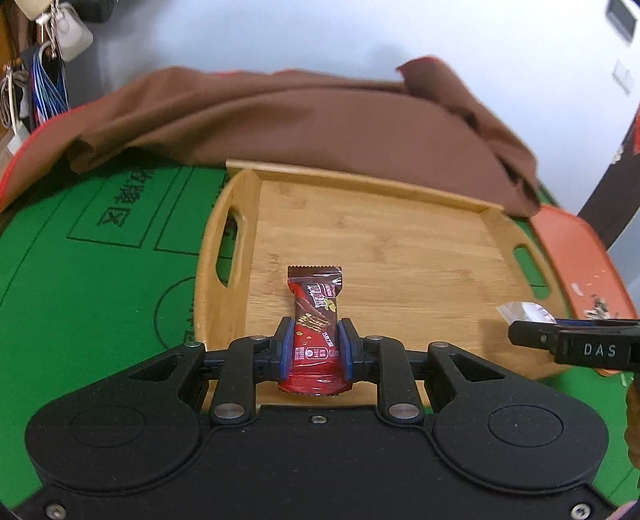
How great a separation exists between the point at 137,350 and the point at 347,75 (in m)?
0.820

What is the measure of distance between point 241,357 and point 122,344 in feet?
0.517

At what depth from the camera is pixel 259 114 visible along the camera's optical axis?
313 mm

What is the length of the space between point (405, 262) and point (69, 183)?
41.6cm

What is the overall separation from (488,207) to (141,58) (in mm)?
964

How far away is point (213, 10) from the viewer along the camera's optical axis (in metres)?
0.567

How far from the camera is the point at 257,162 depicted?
0.317 metres

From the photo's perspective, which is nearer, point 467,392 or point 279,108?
point 467,392

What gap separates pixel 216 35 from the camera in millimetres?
625

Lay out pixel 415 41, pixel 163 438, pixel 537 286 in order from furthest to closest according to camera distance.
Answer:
pixel 415 41
pixel 537 286
pixel 163 438

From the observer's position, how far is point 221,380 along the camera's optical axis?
7.3 cm

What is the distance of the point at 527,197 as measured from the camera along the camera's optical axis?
0.427m

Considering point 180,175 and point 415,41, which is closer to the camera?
point 180,175

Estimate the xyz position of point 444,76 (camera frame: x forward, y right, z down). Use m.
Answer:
(0.493, 0.256, -0.358)

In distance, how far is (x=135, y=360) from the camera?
6.89 inches

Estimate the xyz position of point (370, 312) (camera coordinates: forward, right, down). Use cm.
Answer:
(23.4, 4.1, 4.8)

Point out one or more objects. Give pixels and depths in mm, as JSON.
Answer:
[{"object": "green printed mat", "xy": [100, 248], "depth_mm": 230}, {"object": "white packet", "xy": [524, 311], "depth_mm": 196}, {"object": "wooden tray", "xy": [380, 239], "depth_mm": 294}]

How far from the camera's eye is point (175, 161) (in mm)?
333
